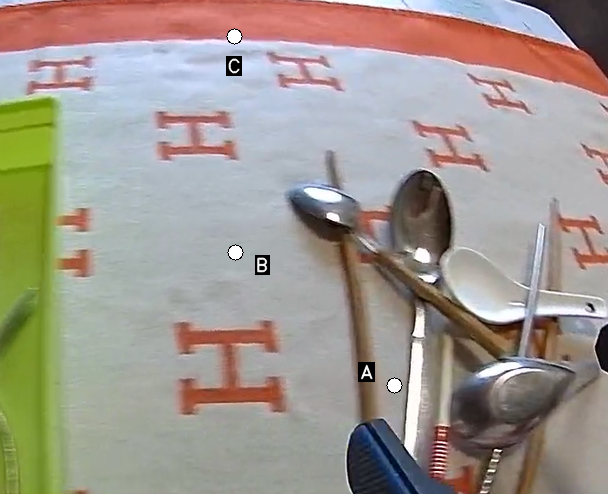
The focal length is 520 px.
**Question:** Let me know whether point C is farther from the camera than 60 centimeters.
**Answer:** No.

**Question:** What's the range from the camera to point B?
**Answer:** 26.8 centimeters.

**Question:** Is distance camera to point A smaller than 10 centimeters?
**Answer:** No.

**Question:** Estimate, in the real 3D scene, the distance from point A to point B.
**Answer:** 10.5 centimeters.

